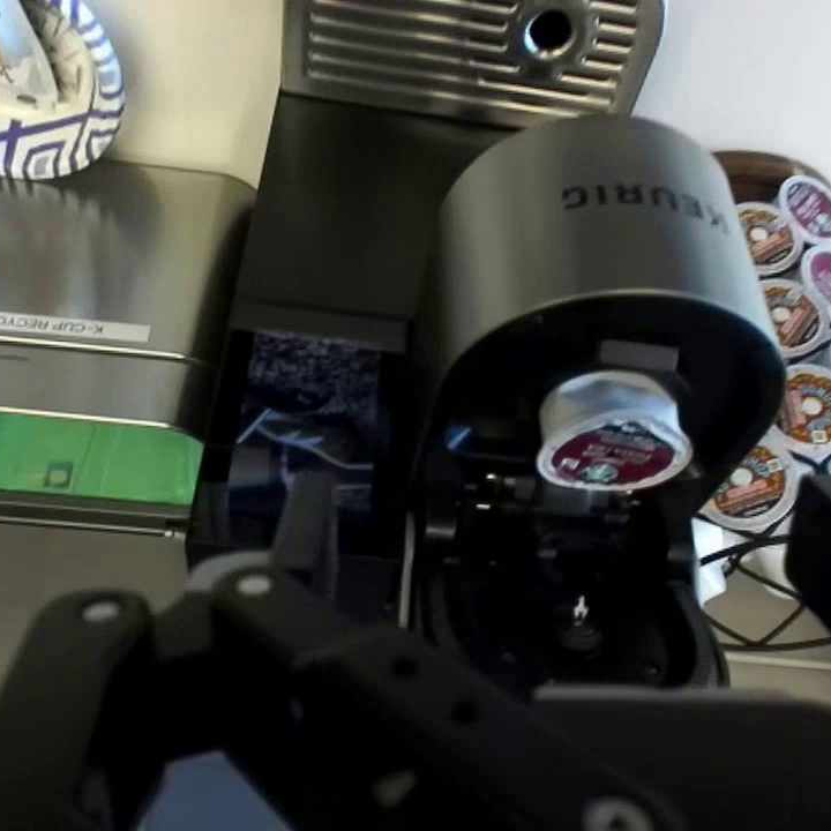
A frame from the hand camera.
Prompt: How wide should I open the fingers to get around the white container at column 611, row 431?
Response: Probably around 1.8 in.

Prompt: What's the distance to the opened coffee maker at column 569, row 236 from the camera position?
Response: It's 10.5 in away.

